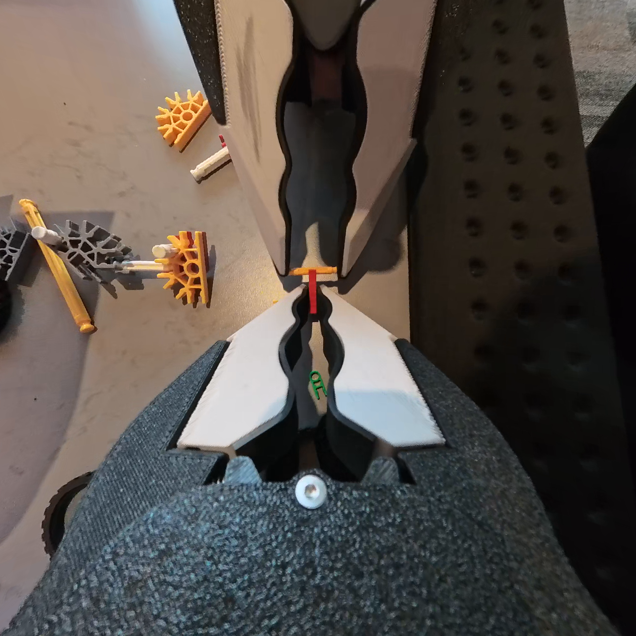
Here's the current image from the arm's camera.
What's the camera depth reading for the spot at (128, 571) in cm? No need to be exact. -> 4 cm
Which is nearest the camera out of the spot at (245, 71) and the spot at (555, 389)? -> the spot at (245, 71)
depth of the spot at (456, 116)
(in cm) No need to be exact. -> 15 cm
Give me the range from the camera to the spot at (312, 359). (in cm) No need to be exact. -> 15 cm
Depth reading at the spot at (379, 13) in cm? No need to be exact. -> 9 cm
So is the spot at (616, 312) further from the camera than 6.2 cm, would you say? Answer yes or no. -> yes
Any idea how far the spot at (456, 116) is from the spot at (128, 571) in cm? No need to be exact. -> 21 cm
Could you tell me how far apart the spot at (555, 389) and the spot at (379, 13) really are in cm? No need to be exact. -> 16 cm
